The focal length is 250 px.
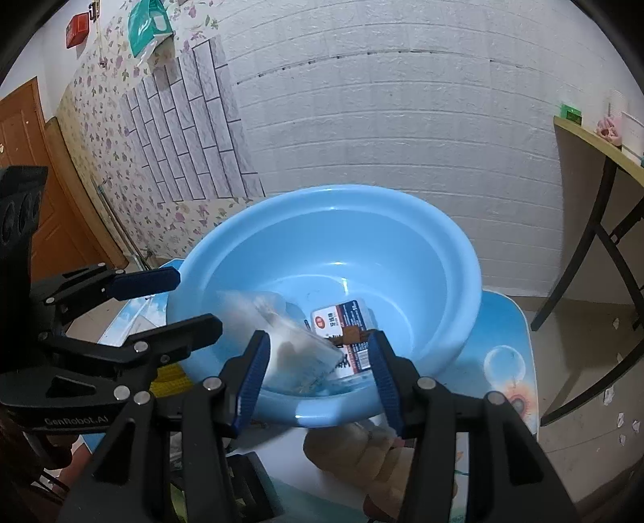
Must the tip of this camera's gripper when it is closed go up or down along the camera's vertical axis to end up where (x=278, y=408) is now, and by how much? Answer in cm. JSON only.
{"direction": "down", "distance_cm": 2.9}

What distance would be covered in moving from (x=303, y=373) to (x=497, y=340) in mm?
192

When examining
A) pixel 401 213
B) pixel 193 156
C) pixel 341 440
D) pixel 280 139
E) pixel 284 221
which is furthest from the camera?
pixel 193 156

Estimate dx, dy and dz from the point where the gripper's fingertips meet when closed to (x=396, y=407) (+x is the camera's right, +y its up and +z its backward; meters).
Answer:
(0.024, -0.008, 0.060)

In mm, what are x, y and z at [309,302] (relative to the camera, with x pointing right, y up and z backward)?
(-11, -34, -275)

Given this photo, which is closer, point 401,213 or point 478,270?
point 478,270

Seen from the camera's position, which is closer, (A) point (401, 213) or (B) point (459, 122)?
(A) point (401, 213)

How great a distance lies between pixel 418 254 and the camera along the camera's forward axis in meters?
0.23

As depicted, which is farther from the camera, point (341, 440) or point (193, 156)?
point (193, 156)

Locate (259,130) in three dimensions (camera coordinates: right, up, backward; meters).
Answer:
(-0.176, 0.417, -0.629)

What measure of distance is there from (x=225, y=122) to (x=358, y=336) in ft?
2.48

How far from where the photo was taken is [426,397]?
2.57 inches

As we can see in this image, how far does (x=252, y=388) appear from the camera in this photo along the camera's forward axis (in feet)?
0.28

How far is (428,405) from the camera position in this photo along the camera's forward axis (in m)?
0.06

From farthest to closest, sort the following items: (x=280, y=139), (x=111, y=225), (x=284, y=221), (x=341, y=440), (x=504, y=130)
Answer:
(x=111, y=225)
(x=280, y=139)
(x=504, y=130)
(x=284, y=221)
(x=341, y=440)

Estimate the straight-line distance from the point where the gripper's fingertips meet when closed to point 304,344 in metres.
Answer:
0.05

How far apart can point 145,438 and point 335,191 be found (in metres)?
0.28

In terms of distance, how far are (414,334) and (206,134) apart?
2.757 feet

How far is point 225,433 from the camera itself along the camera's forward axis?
0.206 feet

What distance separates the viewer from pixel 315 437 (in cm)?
13.6

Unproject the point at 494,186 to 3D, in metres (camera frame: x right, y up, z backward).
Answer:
(0.474, 0.232, -0.516)

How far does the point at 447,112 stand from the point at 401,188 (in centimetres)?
25.5

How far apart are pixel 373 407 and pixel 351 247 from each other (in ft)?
0.69

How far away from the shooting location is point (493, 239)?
24.46 inches

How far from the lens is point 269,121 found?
600 mm

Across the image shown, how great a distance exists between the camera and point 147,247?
4.363 ft

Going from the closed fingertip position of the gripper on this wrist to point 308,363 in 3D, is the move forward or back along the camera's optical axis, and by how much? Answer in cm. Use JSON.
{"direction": "forward", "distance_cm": 4.3}
